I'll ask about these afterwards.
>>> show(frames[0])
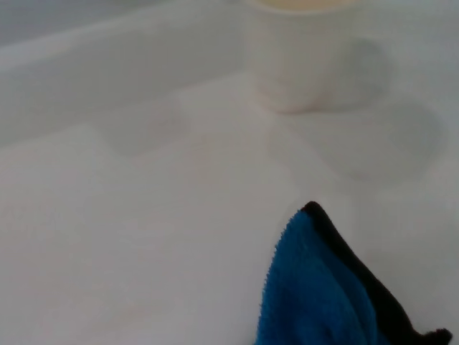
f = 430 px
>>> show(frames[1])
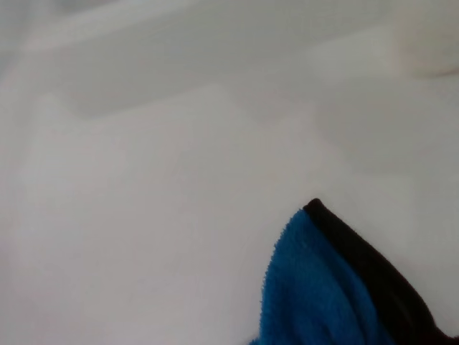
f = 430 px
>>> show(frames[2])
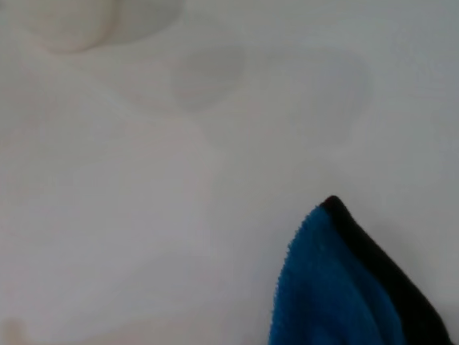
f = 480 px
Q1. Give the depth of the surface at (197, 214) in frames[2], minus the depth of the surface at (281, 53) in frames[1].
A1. -4.3 cm

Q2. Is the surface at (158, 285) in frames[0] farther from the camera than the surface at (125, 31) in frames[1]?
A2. no

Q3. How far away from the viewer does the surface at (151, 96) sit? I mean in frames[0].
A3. 29.9 cm

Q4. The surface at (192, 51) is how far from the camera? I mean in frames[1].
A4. 26.3 cm

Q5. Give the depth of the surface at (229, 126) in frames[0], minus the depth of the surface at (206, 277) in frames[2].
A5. 8.2 cm

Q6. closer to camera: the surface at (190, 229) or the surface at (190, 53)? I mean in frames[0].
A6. the surface at (190, 229)

